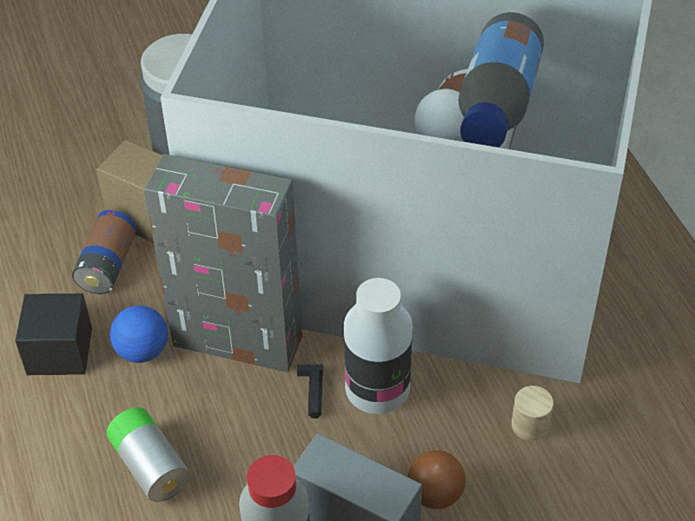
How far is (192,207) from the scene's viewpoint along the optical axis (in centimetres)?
87.6

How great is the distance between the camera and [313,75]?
1.085m

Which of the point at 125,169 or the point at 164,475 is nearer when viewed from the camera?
the point at 164,475

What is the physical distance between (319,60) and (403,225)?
0.229 metres

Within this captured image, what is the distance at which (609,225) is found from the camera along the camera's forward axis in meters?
0.849

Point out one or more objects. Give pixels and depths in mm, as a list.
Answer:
- hex key (314, 387): 969 mm
- block (54, 334): 960 mm

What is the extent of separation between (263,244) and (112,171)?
211 mm

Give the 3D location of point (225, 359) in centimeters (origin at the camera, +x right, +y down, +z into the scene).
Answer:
(-9.2, 7.5, 99.8)

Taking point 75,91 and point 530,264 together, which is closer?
point 530,264

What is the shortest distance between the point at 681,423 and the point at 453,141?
287 mm

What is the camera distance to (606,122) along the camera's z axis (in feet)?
3.422

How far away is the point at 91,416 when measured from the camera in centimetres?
96.6

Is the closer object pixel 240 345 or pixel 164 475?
pixel 164 475

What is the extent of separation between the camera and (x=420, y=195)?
872 mm

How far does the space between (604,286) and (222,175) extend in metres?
0.334

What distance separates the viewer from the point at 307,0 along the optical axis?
1027mm

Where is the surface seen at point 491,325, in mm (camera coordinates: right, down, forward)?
(104, 47, 955)

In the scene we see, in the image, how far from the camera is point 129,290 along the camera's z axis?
1.043 m
